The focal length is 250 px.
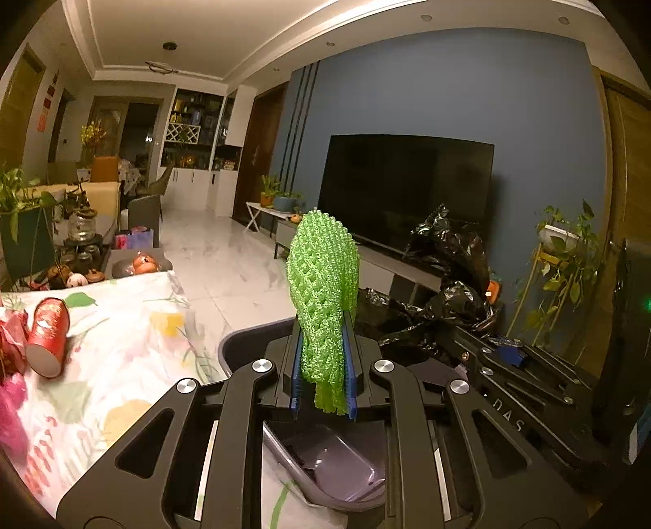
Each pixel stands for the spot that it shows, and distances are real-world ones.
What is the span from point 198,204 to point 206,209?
183 millimetres

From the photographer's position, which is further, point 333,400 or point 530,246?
point 530,246

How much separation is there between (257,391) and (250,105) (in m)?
4.554

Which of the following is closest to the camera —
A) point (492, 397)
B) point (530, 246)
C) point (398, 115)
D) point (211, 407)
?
point (211, 407)

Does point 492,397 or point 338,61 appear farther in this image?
point 338,61

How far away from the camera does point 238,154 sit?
3840 mm

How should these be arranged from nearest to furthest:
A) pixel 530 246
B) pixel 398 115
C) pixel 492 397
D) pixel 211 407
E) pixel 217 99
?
pixel 211 407 → pixel 492 397 → pixel 530 246 → pixel 398 115 → pixel 217 99

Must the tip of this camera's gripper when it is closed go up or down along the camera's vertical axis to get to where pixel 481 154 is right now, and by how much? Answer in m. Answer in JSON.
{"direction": "up", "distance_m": 0.639}

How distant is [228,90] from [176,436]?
5.061m

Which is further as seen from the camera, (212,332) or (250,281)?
(250,281)

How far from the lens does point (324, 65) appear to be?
2.219 meters

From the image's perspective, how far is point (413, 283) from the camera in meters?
1.259

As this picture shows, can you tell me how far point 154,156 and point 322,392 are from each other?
15.804ft

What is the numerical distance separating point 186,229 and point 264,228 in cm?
103.2

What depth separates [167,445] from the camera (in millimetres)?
42

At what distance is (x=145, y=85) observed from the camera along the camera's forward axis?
2.680m

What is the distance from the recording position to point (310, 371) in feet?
0.309

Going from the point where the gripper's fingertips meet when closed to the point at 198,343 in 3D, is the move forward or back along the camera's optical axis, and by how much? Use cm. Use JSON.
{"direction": "forward", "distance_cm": 15.7}

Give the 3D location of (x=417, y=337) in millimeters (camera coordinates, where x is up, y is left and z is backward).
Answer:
(-64, -78, -188)

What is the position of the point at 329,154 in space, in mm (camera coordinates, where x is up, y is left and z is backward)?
(928, -59, -2051)

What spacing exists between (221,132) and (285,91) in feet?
5.317

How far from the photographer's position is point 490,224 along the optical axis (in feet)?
4.064

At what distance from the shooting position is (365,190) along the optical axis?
1.801 metres

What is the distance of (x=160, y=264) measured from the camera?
0.655 meters

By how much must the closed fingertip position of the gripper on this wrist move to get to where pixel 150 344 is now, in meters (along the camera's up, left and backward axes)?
(-0.065, 0.204, -0.099)

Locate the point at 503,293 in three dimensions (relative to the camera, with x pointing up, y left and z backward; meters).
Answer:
(-0.201, -1.073, -1.179)

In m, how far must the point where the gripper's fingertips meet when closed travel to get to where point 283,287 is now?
1.697
